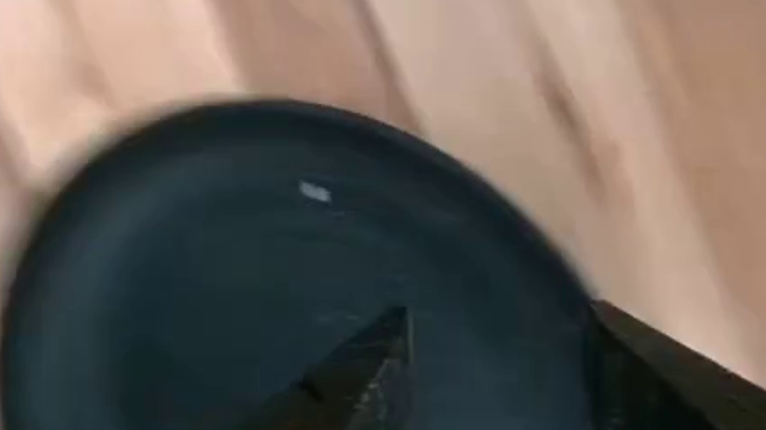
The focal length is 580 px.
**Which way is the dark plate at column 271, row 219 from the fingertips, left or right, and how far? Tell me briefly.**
Something like 5.6 centimetres left.

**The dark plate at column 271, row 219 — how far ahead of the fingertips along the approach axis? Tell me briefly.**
Still 4.9 centimetres.

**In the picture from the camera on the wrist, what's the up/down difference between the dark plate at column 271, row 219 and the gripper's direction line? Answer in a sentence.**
Nudge it 0.4 centimetres up.

